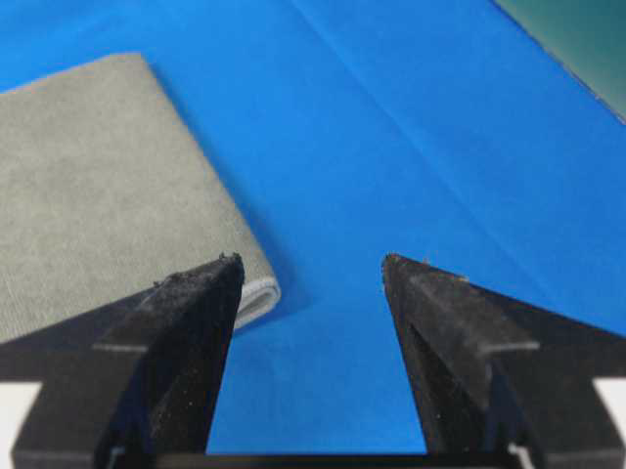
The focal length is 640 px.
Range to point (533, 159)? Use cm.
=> Approximately 40 cm.
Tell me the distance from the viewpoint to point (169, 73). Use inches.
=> Its depth is about 18 in.
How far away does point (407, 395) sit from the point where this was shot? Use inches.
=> Roughly 13 in.
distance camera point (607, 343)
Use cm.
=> 9 cm from the camera.
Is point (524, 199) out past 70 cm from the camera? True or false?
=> false
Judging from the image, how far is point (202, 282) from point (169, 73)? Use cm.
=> Roughly 37 cm in a straight line.
